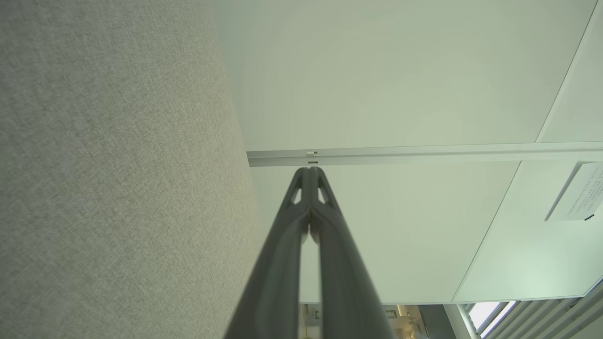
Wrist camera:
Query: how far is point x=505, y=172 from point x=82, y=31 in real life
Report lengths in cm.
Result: 112.4 cm.
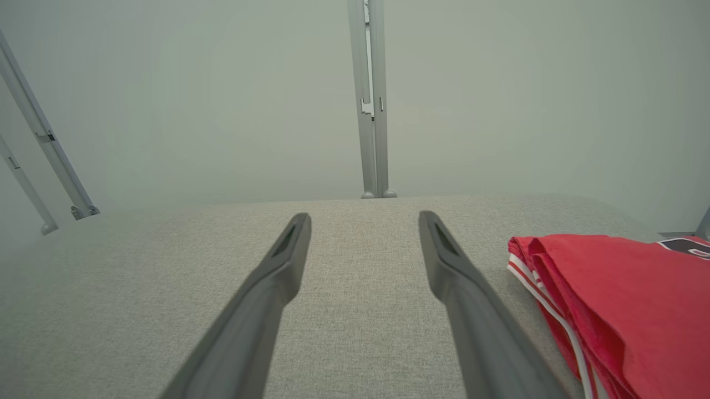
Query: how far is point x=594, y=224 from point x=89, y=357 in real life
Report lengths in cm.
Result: 62.0 cm.
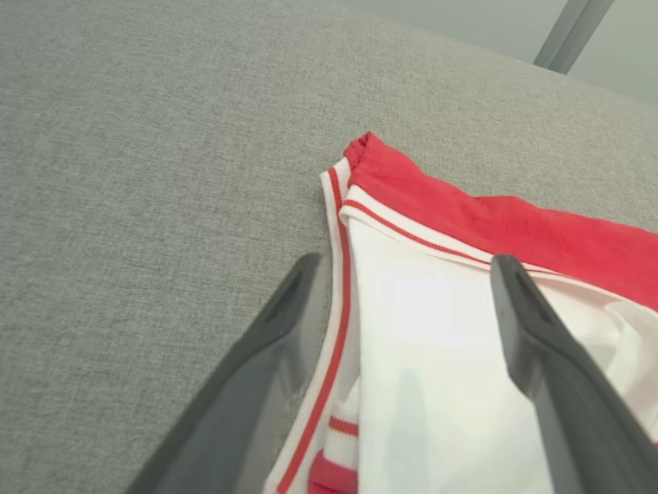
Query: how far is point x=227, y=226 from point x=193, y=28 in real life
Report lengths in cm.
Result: 16.7 cm.
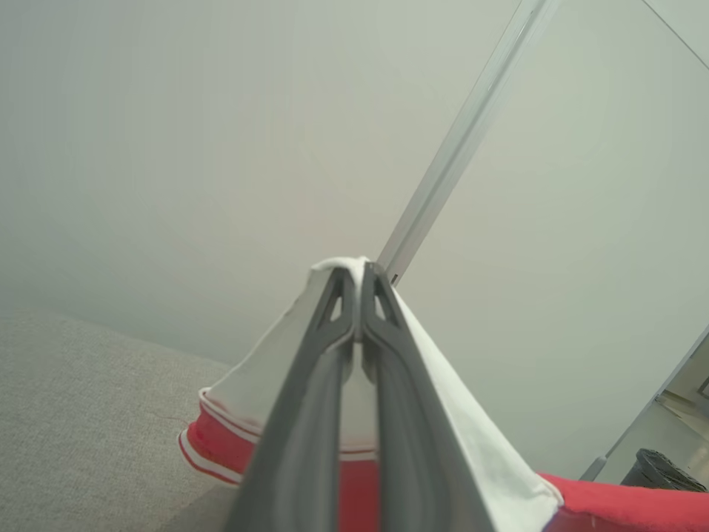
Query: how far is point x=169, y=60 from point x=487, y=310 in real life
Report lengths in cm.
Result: 82.6 cm.
